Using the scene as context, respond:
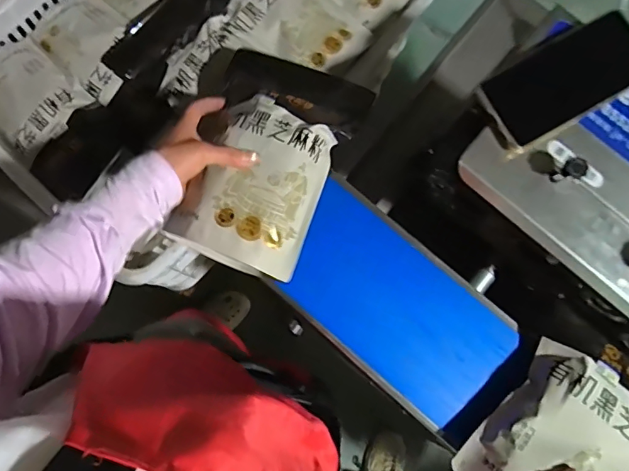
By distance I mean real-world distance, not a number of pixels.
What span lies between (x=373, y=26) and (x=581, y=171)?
36.4 cm

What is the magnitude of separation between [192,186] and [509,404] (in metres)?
0.401

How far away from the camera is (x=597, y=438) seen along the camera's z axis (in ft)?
1.564

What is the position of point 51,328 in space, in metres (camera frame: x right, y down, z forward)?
(-0.206, 0.072, 0.352)

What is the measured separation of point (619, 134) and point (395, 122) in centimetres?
30.1

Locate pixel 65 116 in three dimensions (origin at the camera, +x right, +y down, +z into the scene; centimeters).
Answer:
(-33.4, -15.9, 60.7)

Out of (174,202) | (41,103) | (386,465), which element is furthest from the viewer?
(386,465)

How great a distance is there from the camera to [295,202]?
486 millimetres

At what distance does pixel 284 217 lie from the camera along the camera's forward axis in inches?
18.96

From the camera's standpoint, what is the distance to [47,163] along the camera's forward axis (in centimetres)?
61.0

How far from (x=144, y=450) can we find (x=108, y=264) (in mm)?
230

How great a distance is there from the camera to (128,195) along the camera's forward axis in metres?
0.415

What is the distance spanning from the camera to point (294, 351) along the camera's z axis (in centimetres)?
113.7

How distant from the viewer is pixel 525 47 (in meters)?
0.478

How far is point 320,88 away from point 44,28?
0.443m

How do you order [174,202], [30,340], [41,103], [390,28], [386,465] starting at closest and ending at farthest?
[30,340]
[174,202]
[41,103]
[390,28]
[386,465]

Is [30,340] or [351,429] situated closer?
[30,340]

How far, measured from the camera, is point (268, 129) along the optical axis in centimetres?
49.4

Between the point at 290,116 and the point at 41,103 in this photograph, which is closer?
the point at 290,116

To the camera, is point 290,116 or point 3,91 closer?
point 290,116

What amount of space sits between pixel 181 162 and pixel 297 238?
0.457ft

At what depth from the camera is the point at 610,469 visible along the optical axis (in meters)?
0.472

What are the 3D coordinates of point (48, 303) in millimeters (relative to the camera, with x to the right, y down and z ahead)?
(-206, 52, 349)
